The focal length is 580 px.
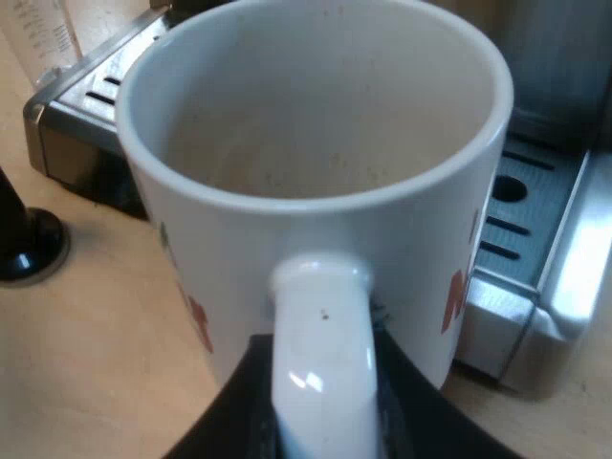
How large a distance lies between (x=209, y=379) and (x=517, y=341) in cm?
14.8

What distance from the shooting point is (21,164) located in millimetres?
395

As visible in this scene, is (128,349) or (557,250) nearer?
(557,250)

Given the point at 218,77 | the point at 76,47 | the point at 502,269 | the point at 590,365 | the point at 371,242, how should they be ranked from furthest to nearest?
1. the point at 76,47
2. the point at 590,365
3. the point at 502,269
4. the point at 218,77
5. the point at 371,242

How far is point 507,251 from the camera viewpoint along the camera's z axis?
10.69 inches

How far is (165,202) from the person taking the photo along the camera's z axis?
0.361 ft

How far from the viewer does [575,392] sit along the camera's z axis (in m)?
0.289

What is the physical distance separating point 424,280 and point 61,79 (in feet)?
1.040

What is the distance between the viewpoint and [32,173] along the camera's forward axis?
0.389 metres

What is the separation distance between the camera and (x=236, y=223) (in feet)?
0.335

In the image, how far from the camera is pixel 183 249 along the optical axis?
119 mm

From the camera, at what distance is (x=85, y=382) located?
0.962 feet

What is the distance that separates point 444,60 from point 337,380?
0.309 ft

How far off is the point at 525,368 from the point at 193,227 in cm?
19.6

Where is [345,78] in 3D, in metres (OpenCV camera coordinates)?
(0.008, -0.044, 0.161)

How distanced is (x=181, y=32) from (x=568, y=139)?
245 millimetres

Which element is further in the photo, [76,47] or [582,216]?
[76,47]

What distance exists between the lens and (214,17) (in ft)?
0.463

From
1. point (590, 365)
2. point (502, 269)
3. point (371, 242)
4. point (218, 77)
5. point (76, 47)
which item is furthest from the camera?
point (76, 47)

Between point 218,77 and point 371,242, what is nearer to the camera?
point 371,242

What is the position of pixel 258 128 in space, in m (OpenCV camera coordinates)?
(-0.016, -0.031, 0.165)

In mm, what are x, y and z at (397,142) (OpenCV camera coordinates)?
(23, -28, 164)

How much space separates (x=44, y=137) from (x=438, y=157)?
0.885 ft
